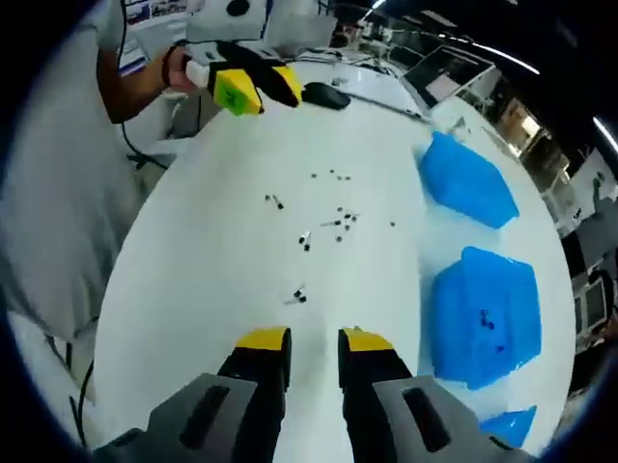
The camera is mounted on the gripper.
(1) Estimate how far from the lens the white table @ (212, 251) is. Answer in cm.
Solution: around 16.1 cm
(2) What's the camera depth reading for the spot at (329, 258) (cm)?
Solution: around 17.5 cm
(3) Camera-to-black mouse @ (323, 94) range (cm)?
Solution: around 30.4 cm
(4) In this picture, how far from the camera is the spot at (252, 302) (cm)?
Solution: around 14.6 cm
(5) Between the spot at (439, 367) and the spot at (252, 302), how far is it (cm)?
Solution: around 17.0 cm
